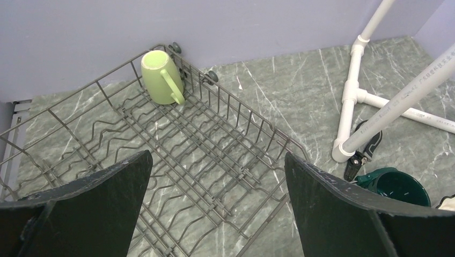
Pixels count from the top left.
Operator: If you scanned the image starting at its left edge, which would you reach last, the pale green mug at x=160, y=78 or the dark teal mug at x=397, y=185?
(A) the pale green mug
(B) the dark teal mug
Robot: B
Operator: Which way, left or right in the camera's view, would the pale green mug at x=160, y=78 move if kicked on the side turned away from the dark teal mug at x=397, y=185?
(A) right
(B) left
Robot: A
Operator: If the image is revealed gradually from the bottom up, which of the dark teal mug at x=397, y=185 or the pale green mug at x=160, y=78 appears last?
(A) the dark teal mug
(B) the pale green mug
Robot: B
